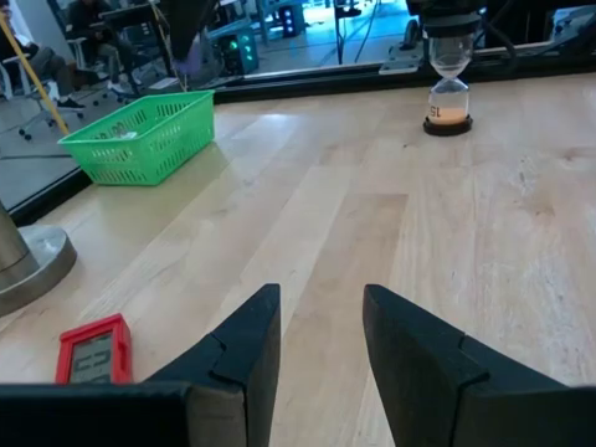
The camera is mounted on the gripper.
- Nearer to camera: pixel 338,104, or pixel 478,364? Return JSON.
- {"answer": "pixel 478,364"}
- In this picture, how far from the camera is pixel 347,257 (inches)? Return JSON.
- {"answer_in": 10.2}
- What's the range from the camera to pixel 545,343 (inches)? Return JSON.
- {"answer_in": 7.2}
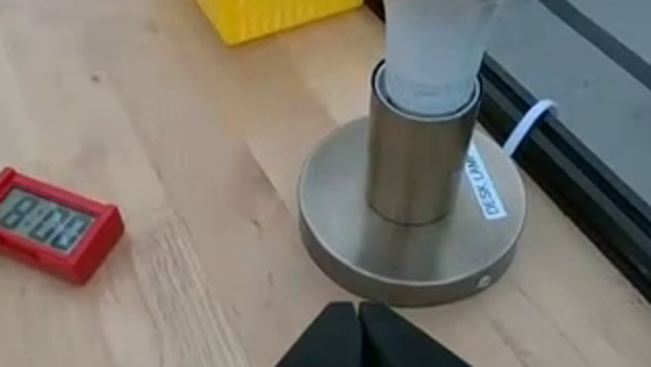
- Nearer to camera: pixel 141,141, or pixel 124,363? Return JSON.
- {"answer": "pixel 124,363"}
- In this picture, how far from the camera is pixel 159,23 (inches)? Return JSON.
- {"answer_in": 15.7}
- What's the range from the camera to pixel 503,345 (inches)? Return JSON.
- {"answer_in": 10.4}
